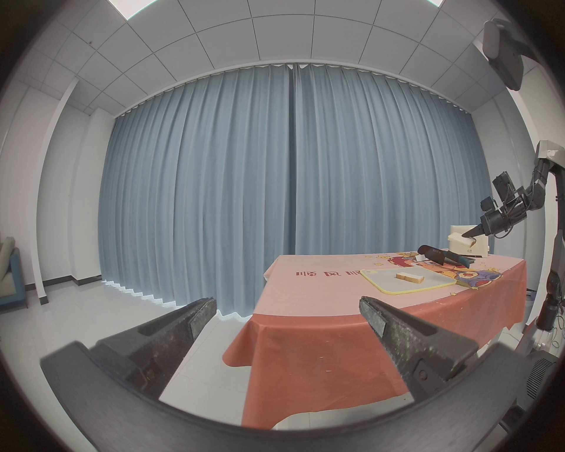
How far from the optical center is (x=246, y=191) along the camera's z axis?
1.329 metres

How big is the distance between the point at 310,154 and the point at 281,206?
0.540 m

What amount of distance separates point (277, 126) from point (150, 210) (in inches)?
64.01

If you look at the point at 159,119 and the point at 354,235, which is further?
the point at 159,119

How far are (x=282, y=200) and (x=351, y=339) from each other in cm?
114.1

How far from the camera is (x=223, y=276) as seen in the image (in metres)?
1.353

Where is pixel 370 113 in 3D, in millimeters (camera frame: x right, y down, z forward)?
(925, -1167, 1241)

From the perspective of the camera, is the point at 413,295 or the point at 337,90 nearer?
the point at 413,295

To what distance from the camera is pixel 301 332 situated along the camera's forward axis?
0.204 metres

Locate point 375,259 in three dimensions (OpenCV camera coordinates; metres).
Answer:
(0.428, 0.161, 0.624)

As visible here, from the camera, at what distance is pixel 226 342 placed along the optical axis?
39.75 inches

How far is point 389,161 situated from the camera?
1.237 metres

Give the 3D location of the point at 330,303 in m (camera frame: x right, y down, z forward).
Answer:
(0.096, 0.158, 0.278)

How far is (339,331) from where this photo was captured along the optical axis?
0.200 metres

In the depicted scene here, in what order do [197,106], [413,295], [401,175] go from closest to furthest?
[413,295], [401,175], [197,106]

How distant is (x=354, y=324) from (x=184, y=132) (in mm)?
2051

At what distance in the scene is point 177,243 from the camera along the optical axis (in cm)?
137.2

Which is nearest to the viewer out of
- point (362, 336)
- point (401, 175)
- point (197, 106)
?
point (362, 336)

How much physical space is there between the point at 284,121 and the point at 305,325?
61.64 inches

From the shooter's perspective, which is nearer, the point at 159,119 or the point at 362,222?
the point at 362,222

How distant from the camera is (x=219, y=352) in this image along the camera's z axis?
89.3cm

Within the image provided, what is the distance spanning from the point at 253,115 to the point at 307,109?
549 millimetres

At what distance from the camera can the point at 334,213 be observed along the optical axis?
1.290 metres
